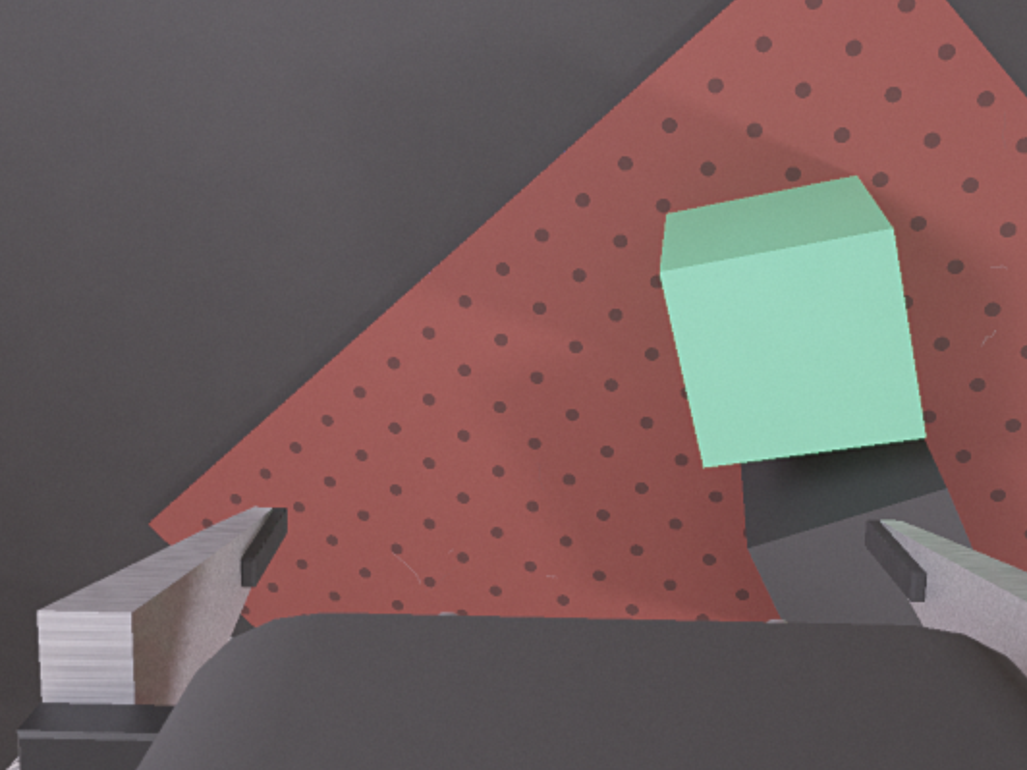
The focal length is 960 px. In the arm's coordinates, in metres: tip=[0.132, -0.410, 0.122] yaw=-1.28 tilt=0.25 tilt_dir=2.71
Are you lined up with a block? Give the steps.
Block: pixel (790, 323)
Spot straight below the gripper: (627, 281)
Gap right in the picture ≈ 0.042 m
Gap up in the picture ≈ 0.011 m (measured in the arm's xy plane; from this camera angle, the point appears below the landing spot)
Picture right, in the arm's axes = (cos(yaw), sin(yaw)) = (cos(-1.28), sin(-1.28)) = (0.287, -0.958)
Picture up, in the arm's axes = (-sin(yaw), cos(yaw)) = (0.958, 0.287)
Move = gap right * picture right + gap up * picture up = 0.042 * (0.287, -0.958) + 0.011 * (0.958, 0.287) = (0.023, -0.037) m
New position = tip + move = (0.132, -0.410) + (0.023, -0.037) = (0.155, -0.447) m
Distance to move = sqrt(0.023^2 + (-0.037)^2) = 0.044 m
Lined up (within 0.02 m)? 0.044 >= 0.02, so no
